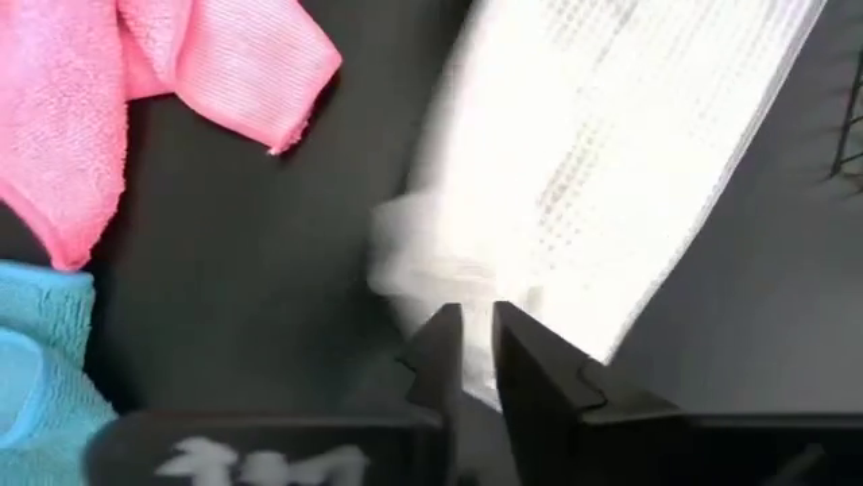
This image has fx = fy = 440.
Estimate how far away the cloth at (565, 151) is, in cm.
25.4
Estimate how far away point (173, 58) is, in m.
0.19
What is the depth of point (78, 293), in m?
0.18
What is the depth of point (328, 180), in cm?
21.5
